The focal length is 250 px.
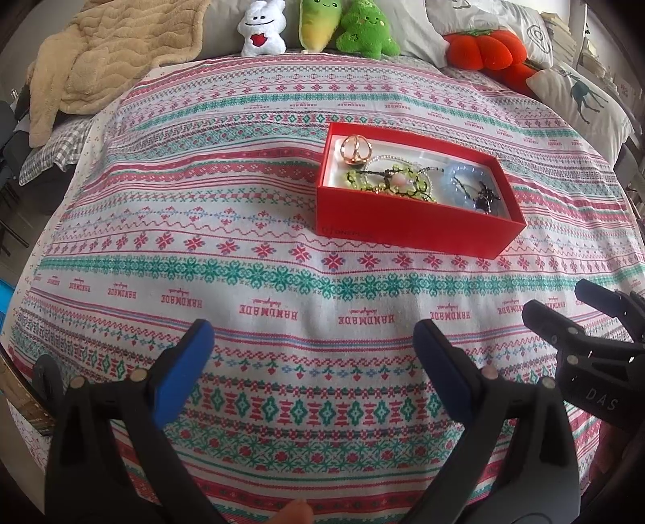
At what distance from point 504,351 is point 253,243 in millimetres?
228

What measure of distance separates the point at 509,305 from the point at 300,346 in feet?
0.602

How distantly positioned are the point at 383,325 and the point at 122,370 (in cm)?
20.6

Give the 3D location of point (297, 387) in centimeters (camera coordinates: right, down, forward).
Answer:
(-0.9, 8.4, 14.0)

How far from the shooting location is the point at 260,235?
0.653ft

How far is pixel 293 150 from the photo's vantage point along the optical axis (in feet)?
0.816

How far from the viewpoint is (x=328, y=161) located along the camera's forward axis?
0.645ft

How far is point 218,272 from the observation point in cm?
17.1

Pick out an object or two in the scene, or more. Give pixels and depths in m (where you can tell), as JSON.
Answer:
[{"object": "gold ring", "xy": [355, 150]}, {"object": "red open box", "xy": [408, 229], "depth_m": 0.184}, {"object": "green bead bracelet", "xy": [382, 183]}, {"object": "beige blanket", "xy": [100, 61]}, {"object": "pale blue bead bracelet", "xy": [463, 181]}]

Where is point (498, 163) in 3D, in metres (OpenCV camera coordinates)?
(0.189, -0.092, 0.186)

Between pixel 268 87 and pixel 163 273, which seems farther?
pixel 268 87

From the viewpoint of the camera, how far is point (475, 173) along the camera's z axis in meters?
0.198

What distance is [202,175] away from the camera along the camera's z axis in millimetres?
232

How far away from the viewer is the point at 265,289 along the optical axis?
0.173 m

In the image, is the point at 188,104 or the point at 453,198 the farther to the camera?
the point at 188,104

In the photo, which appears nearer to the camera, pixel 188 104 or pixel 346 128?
pixel 346 128

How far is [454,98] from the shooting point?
0.323 metres

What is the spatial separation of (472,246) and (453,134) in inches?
8.50
